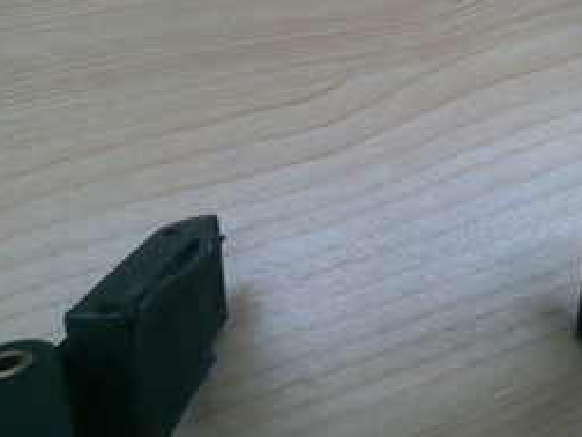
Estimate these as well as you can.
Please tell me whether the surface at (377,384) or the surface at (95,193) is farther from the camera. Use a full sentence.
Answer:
Depth comparison of the surface at (377,384) and the surface at (95,193): the farther is the surface at (95,193).
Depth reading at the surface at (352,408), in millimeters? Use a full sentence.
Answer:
The camera is separated from the surface at (352,408) by 100 millimeters.
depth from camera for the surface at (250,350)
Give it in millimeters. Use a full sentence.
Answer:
Measured from the camera, the surface at (250,350) is 107 millimeters away.
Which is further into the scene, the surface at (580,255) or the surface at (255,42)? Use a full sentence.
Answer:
From the camera's viewpoint, the farther of the surface at (580,255) and the surface at (255,42) is the surface at (255,42).
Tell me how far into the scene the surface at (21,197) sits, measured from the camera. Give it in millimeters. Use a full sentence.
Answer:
Relative to the camera, the surface at (21,197) sits at a depth of 131 millimeters.
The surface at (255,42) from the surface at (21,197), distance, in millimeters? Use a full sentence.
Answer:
Between the surface at (255,42) and the surface at (21,197), the distance is 74 millimeters.
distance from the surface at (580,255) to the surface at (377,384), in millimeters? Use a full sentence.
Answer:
As the crow flies, the surface at (580,255) to the surface at (377,384) is 56 millimeters.
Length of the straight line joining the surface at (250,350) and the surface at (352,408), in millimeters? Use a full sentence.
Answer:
A string stretched from the surface at (250,350) to the surface at (352,408) would measure 24 millimeters.
